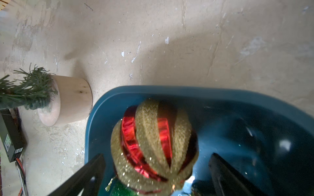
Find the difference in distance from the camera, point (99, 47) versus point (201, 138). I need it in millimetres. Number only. 68
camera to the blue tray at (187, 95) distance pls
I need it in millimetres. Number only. 66
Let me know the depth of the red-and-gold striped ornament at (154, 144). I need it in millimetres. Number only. 70
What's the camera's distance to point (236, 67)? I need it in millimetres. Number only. 111
